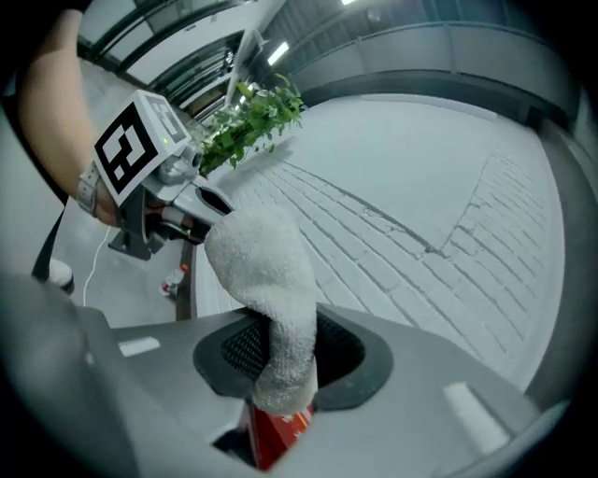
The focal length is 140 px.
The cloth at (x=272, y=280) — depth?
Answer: approximately 3.4 inches
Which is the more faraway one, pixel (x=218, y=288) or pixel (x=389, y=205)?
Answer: pixel (x=218, y=288)
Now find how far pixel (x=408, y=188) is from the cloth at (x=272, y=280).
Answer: approximately 22.8 inches
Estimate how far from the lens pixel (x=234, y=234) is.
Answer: approximately 3.4 inches
